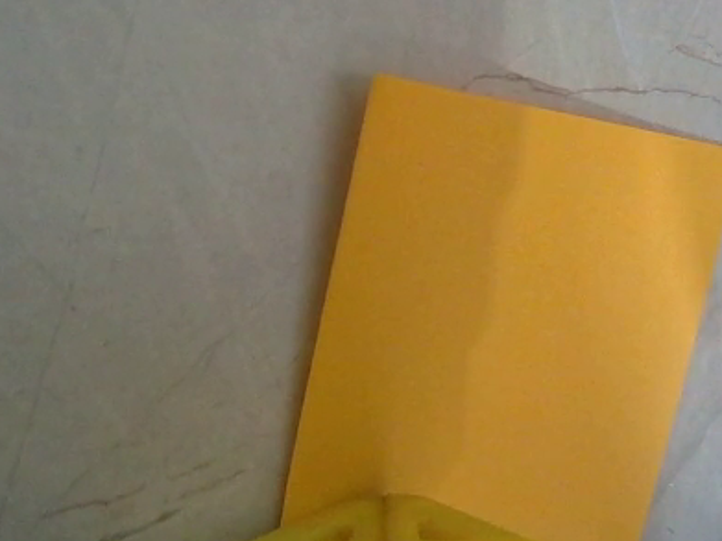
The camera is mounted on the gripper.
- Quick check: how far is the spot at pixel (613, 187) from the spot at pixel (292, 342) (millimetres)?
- ~54 millimetres
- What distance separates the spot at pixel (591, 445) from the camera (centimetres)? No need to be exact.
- That's 12 centimetres.
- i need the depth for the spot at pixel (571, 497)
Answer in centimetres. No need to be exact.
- The camera is 12 centimetres from the spot at pixel (571, 497).
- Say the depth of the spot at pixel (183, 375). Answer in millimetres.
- The camera is 70 millimetres from the spot at pixel (183, 375).
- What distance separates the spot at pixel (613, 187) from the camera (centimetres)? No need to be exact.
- The depth is 10 centimetres.
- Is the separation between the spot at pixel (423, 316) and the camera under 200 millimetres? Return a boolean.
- true
